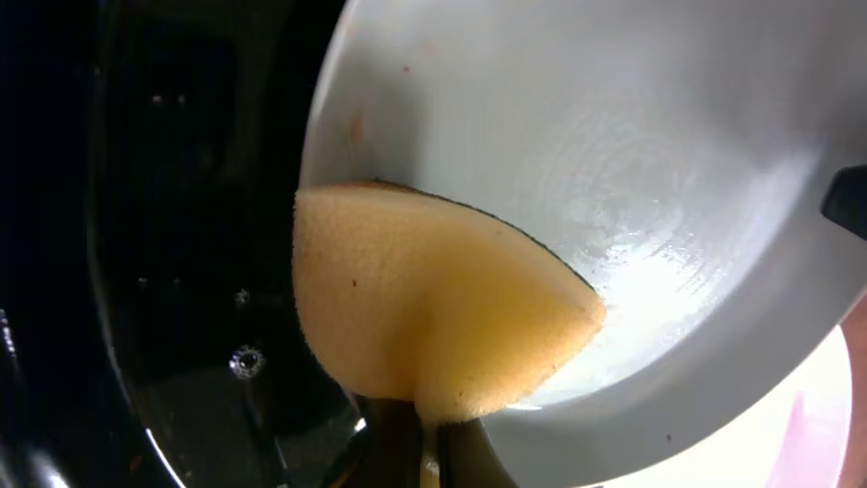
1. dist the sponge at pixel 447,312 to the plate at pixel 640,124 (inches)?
approx. 3.7 in
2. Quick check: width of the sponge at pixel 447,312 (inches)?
approx. 2.0 in
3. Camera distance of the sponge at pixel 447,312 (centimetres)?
approx. 7.5 cm
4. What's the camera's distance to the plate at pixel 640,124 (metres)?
approx. 0.130 m
